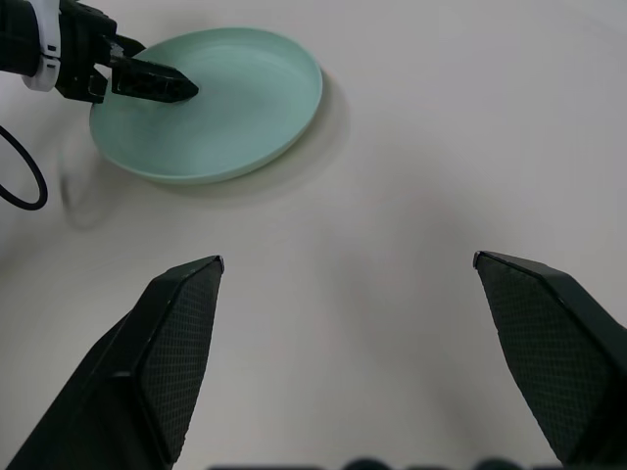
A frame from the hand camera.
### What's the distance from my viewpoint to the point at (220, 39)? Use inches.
approx. 14.1 inches

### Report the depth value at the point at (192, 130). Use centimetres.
approx. 31.5 centimetres

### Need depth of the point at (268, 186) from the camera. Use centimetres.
approx. 28.3 centimetres

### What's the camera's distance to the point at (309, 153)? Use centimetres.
approx. 29.7 centimetres

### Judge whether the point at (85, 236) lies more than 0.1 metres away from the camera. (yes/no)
yes

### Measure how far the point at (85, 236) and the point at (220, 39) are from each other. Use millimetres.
approx. 217 millimetres

